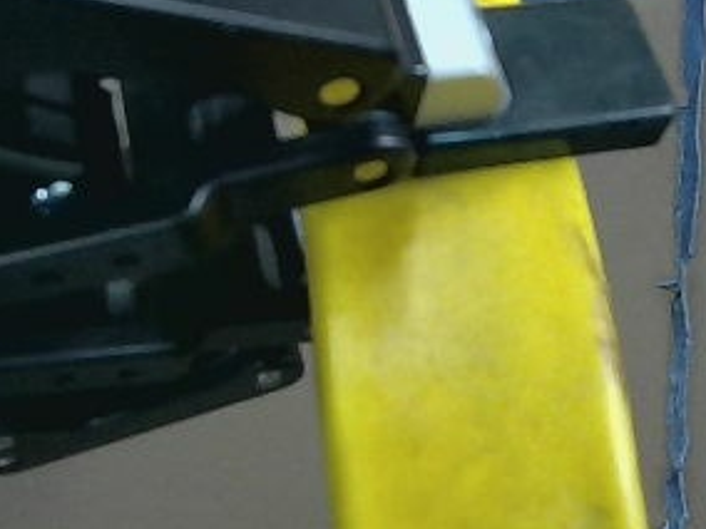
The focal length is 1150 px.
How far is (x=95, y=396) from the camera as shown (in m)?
0.180

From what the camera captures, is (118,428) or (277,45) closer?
(277,45)

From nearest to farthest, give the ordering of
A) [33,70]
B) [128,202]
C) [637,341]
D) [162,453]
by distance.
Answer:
[33,70], [128,202], [637,341], [162,453]

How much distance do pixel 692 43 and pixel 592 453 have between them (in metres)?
0.291

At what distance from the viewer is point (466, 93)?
138mm

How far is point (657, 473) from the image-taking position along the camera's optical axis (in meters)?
0.389

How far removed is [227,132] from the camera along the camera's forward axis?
0.139 meters

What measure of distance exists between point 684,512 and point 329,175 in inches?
11.17

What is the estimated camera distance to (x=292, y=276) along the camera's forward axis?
16.7 centimetres

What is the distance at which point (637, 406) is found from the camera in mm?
395

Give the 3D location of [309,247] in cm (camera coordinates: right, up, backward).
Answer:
(-0.6, 0.2, -14.9)

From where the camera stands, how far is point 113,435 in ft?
0.614

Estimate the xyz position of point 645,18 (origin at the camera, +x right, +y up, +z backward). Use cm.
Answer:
(10.6, 8.9, -40.8)

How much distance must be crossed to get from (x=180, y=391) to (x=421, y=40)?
7.4cm

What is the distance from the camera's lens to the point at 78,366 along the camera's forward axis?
0.534 ft

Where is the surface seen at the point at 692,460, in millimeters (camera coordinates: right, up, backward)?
(112, -64, -384)

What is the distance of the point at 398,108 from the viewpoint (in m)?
0.137

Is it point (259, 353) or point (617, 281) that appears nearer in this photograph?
point (259, 353)

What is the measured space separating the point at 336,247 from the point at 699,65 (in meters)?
0.284

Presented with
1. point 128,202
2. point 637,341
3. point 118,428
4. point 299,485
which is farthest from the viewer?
point 299,485

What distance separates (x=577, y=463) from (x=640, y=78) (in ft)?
0.165

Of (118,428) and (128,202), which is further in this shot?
(118,428)
